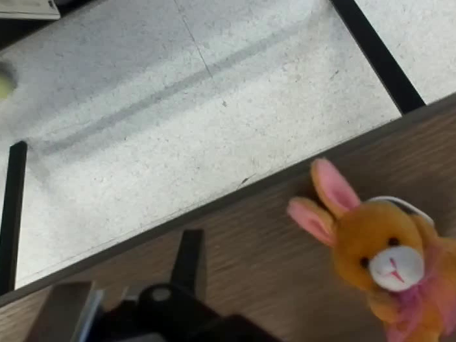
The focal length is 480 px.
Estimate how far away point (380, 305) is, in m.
0.191
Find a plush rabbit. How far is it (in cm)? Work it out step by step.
Pixel: (399, 261)
Endpoints: (321, 159), (453, 330)
Size in pixels = sqrt((453 - 321)^2 + (330 - 159)^2) = 216 px
Real size ≈ 8.5 cm
Distance from the camera = focal length * real size / size in pixels = 480 * 8.5 / 216 = 18.9 cm
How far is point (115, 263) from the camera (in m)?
0.221
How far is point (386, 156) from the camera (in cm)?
19.9
